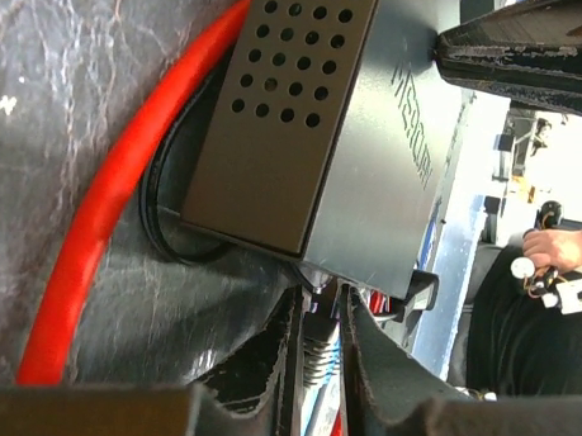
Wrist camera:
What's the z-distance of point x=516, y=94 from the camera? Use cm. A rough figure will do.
Around 13 centimeters

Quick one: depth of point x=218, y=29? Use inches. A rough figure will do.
Around 4 inches

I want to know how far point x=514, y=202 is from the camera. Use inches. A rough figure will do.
Around 41 inches

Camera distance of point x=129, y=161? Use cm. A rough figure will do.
Around 8 centimeters

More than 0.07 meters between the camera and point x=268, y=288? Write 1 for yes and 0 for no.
1

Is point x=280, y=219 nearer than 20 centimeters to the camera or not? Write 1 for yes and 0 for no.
1

